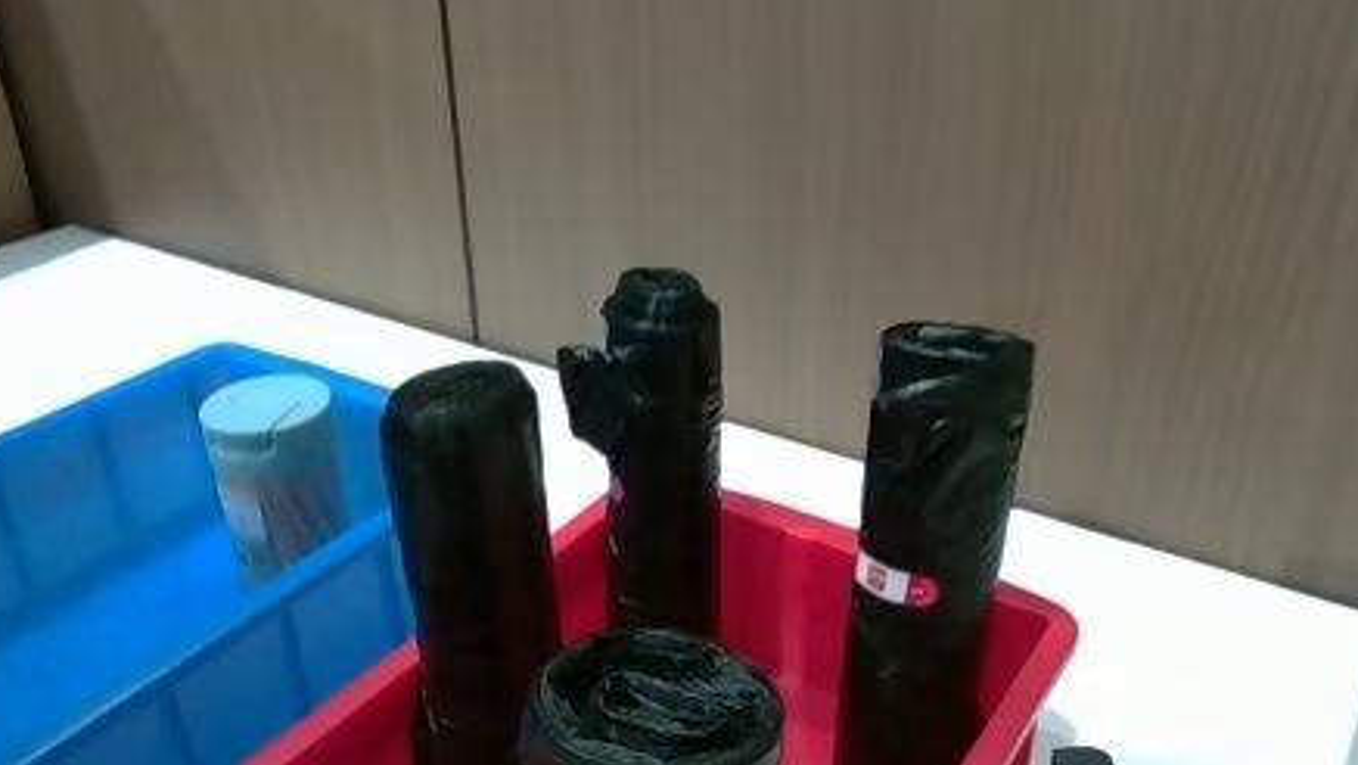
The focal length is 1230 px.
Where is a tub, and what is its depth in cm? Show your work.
Pixel: (265, 468)
Edges: (215, 488), (336, 459)
Span in the image = √((336 - 215)² + (488 - 459)²) = 124 px
Physical span ≈ 4.6 cm
Distance from the camera = focal length · physical span / span in the image = 1230 · 4.6 / 124 = 45.6 cm
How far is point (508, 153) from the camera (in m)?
0.662
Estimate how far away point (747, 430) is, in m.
0.656
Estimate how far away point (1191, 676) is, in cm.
49.0
